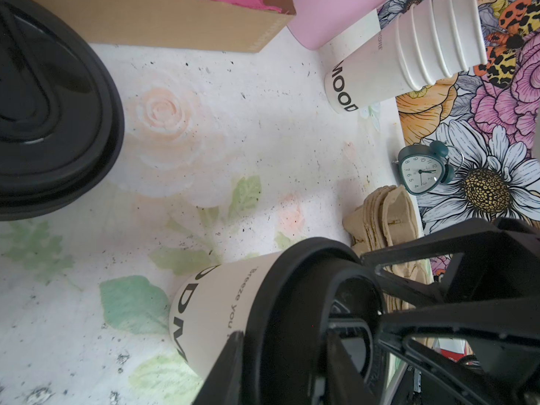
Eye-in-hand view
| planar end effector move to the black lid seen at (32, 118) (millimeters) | left by 103, then up by 72 |
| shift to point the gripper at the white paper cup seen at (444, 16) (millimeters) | right by 162, then up by 134 |
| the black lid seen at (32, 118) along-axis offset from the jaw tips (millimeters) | 43 |
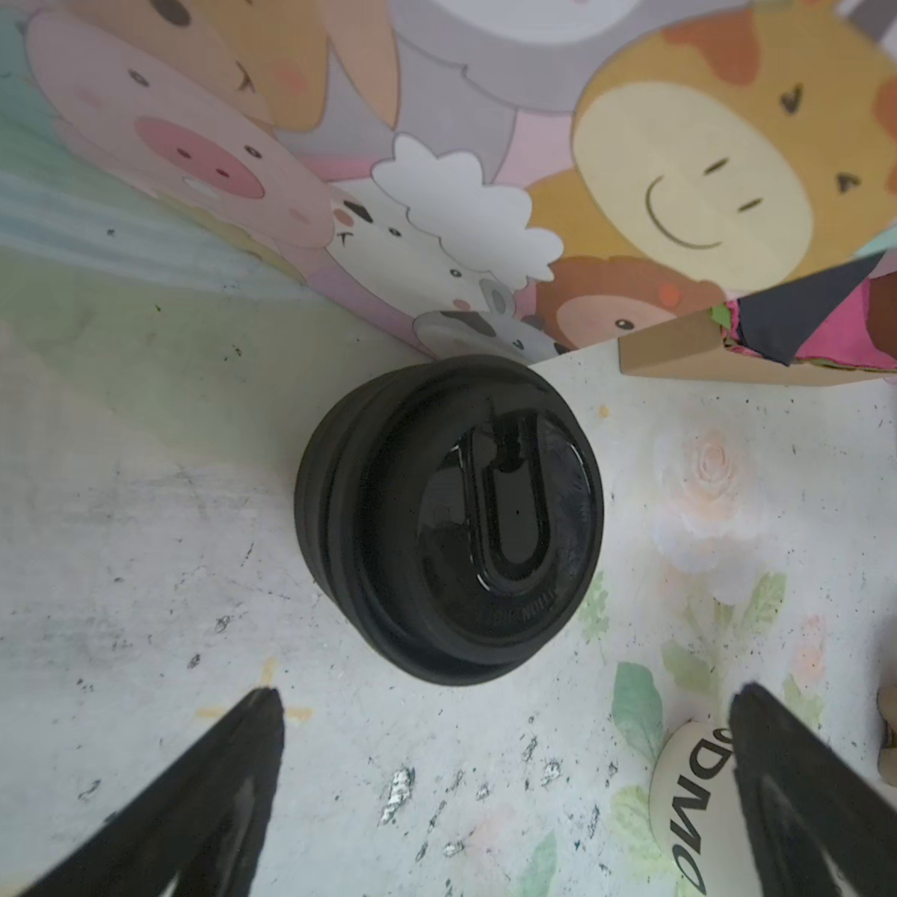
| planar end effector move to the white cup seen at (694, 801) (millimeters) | right by 80, then down by 145 |
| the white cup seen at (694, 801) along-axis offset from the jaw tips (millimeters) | 66 |
